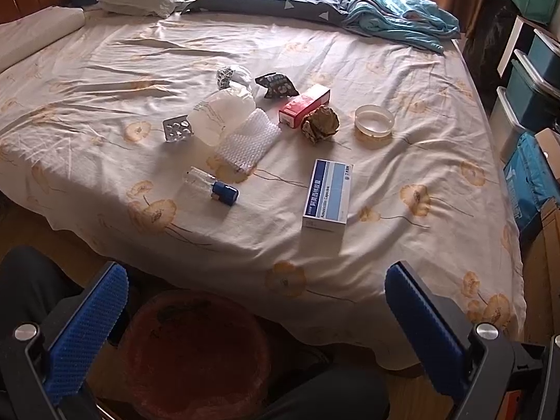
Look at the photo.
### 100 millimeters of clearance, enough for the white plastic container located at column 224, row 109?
yes

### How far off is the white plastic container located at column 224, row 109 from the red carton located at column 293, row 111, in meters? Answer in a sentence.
Taking depth into account, the red carton located at column 293, row 111 and the white plastic container located at column 224, row 109 are 0.142 meters apart.

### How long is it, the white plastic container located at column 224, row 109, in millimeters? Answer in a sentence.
The longest measurement of the white plastic container located at column 224, row 109 is around 135 millimeters.

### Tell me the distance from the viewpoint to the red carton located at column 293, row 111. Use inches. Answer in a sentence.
Looking through the camera, the red carton located at column 293, row 111 is about 25.1 inches away.

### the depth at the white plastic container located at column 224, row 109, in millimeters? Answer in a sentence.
The distance between the lens and the white plastic container located at column 224, row 109 is 594 millimeters.

